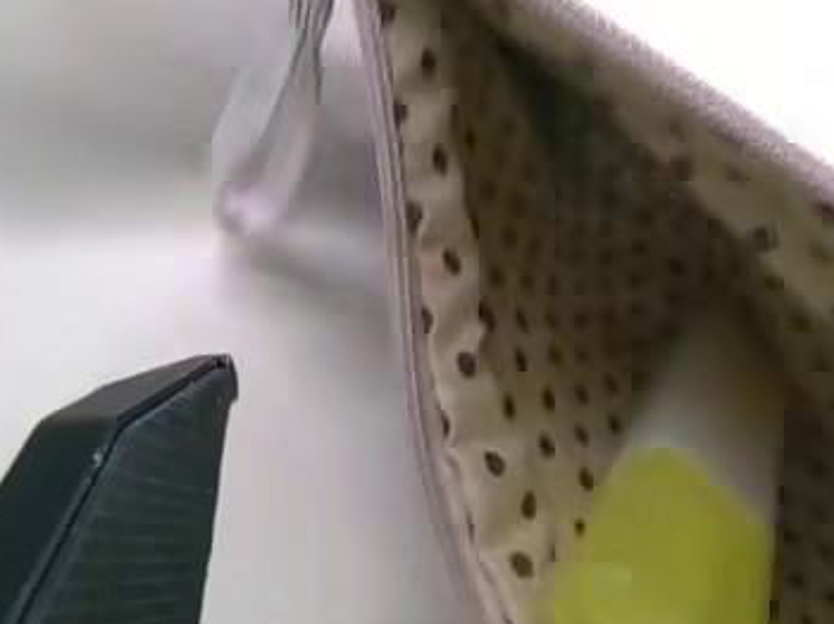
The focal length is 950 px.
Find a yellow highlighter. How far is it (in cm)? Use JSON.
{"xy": [661, 594], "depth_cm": 12.6}
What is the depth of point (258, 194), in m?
0.17
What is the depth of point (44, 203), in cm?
15.3
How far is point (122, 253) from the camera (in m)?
0.15
